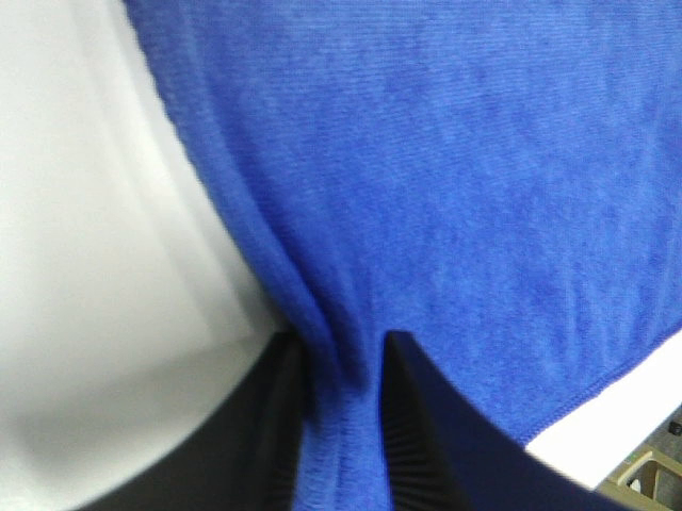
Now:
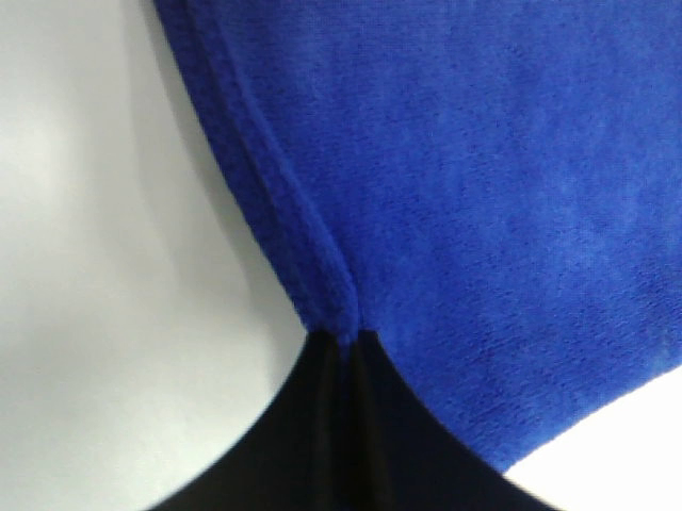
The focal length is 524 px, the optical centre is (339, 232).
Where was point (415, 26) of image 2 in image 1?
out of view
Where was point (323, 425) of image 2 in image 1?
on the gripper
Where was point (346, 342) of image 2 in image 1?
on the gripper
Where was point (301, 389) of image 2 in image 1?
on the gripper
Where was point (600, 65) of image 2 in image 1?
out of view
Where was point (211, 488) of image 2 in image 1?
on the gripper
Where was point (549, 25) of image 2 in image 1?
out of view
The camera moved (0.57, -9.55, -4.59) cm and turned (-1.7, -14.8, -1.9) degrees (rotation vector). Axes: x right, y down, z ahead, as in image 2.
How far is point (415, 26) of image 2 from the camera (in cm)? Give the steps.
In image 1: out of view, so can't triangulate
Depth ≈ 14.4 cm
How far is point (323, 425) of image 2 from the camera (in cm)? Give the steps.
In image 1: it moves with the camera, so can't triangulate
Depth ≈ 8.0 cm
